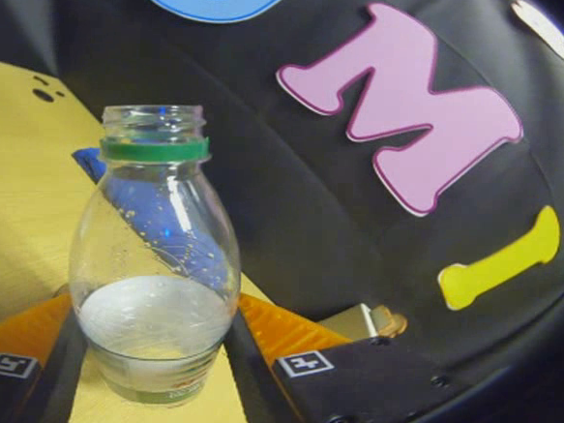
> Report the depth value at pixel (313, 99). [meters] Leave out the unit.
0.53
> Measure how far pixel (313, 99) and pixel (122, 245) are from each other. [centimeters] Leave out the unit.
51
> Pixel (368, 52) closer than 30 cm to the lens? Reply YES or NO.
NO
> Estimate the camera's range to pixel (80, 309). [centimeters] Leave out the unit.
9
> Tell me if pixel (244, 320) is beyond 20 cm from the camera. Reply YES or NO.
NO
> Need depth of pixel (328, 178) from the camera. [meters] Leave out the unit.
0.55
